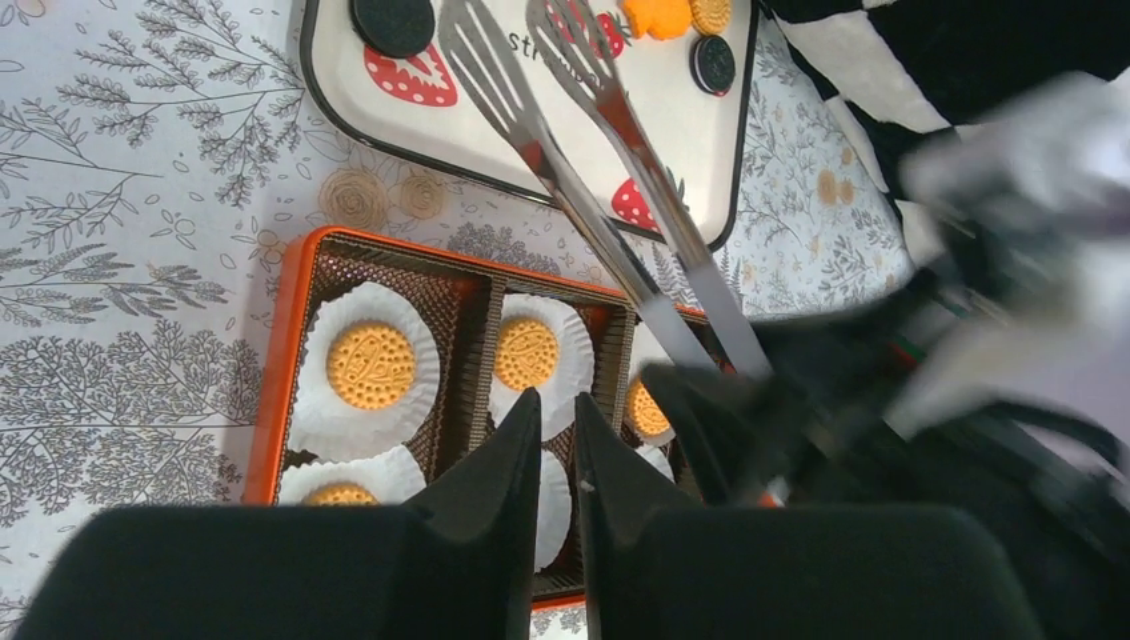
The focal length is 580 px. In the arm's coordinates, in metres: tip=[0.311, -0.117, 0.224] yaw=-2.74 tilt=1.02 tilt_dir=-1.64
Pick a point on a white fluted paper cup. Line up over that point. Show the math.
White fluted paper cup: pixel (343, 432)
Spot straight below the gripper: (344, 356)
Offset right in the picture ≈ 0.000 m
Offset up in the picture ≈ -0.041 m
Picture right, in the arm's axes = (cos(yaw), sin(yaw)) = (cos(-2.74), sin(-2.74)) = (-0.920, -0.391)
Picture up, in the arm's axes = (-sin(yaw), cos(yaw)) = (0.391, -0.920)
Move = offset right × picture right + offset up × picture up = 0.000 × (-0.920, -0.391) + (-0.041) × (0.391, -0.920) = (-0.016, 0.038) m
Target = tip + move = (0.311, -0.117) + (-0.016, 0.038) = (0.295, -0.079) m
Distance to move = √((-0.016)² + 0.038²) = 0.041 m
Lined up to begin with (within 0.02 m)? 0.041 ≥ 0.02, so no
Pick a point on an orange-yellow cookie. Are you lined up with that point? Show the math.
Orange-yellow cookie: pixel (371, 363)
Spot straight below the gripper: (344, 356)
Offset right in the picture ≈ 0.015 m
Offset up in the picture ≈ -0.004 m
Picture right, in the arm's axes = (cos(yaw), sin(yaw)) = (cos(-2.74), sin(-2.74)) = (-0.920, -0.391)
Picture up, in the arm's axes = (-sin(yaw), cos(yaw)) = (0.391, -0.920)
Move = offset right × picture right + offset up × picture up = 0.015 × (-0.920, -0.391) + (-0.004) × (0.391, -0.920) = (-0.015, -0.002) m
Target = tip + move = (0.311, -0.117) + (-0.015, -0.002) = (0.296, -0.119) m
Distance to move = √((-0.015)² + (-0.002)²) = 0.015 m
Lined up (within 0.02 m)? 0.015 < 0.02, so yes
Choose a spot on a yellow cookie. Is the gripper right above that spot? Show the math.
Yellow cookie: pixel (347, 490)
Spot straight below the gripper: (344, 356)
Offset right in the picture ≈ 0.002 m
Offset up in the picture ≈ -0.074 m
Picture right, in the arm's axes = (cos(yaw), sin(yaw)) = (cos(-2.74), sin(-2.74)) = (-0.920, -0.391)
Picture up, in the arm's axes = (-sin(yaw), cos(yaw)) = (0.391, -0.920)
Move = offset right × picture right + offset up × picture up = 0.002 × (-0.920, -0.391) + (-0.074) × (0.391, -0.920) = (-0.031, 0.067) m
Target = tip + move = (0.311, -0.117) + (-0.031, 0.067) = (0.280, -0.050) m
Distance to move = √((-0.031)² + 0.067²) = 0.074 m
Lined up (within 0.02 m)? 0.074 ≥ 0.02, so no
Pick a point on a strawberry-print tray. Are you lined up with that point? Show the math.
Strawberry-print tray: pixel (393, 100)
Spot straight below the gripper: (344, 356)
Offset right in the picture ≈ 0.029 m
Offset up in the picture ≈ 0.148 m
Picture right, in the arm's axes = (cos(yaw), sin(yaw)) = (cos(-2.74), sin(-2.74)) = (-0.920, -0.391)
Picture up, in the arm's axes = (-sin(yaw), cos(yaw)) = (0.391, -0.920)
Move = offset right × picture right + offset up × picture up = 0.029 × (-0.920, -0.391) + 0.148 × (0.391, -0.920) = (0.031, -0.147) m
Target = tip + move = (0.311, -0.117) + (0.031, -0.147) = (0.342, -0.264) m
Distance to move = √(0.031² + (-0.147)²) = 0.150 m
Lined up (within 0.02 m)? 0.150 ≥ 0.02, so no
